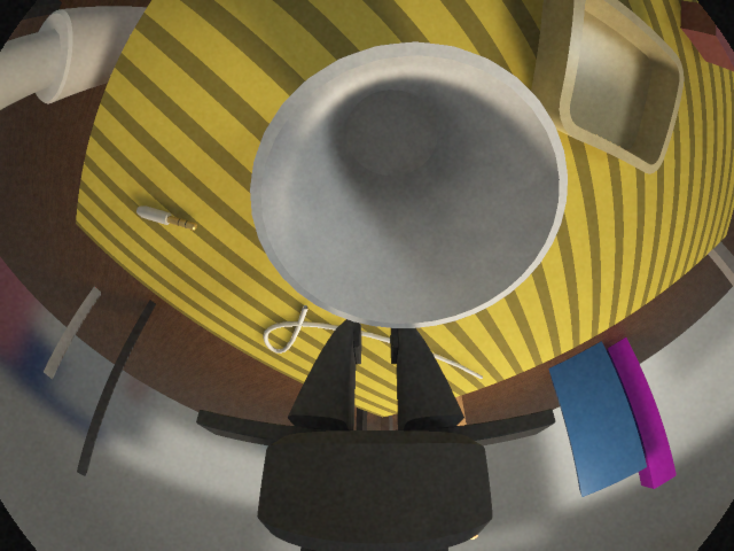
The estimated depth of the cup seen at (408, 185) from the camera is 155 millimetres.
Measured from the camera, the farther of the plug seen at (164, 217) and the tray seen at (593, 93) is the plug.
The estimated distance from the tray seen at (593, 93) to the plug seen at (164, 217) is 345 millimetres.
